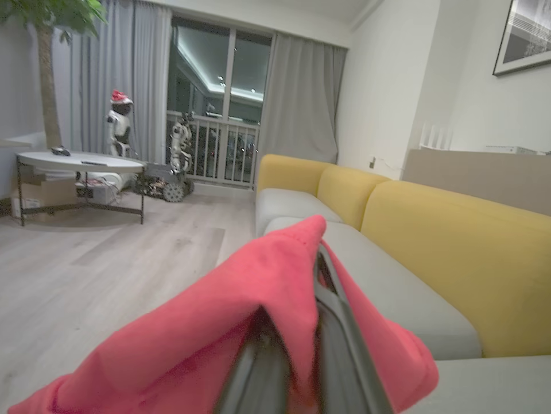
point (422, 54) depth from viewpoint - 1.89 meters
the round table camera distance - 1.95 meters
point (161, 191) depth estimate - 3.15 meters
